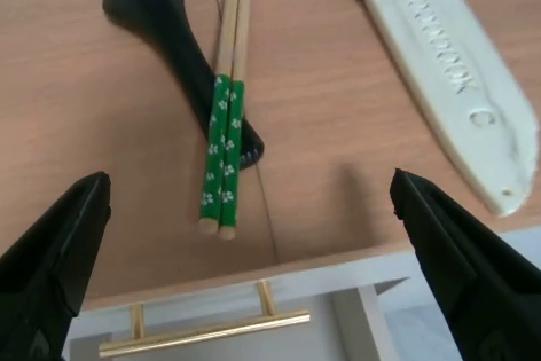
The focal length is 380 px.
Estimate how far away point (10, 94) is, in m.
0.213
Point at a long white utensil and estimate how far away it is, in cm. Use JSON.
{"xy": [456, 87], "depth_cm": 17.5}
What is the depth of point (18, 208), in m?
0.176
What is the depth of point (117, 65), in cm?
21.6
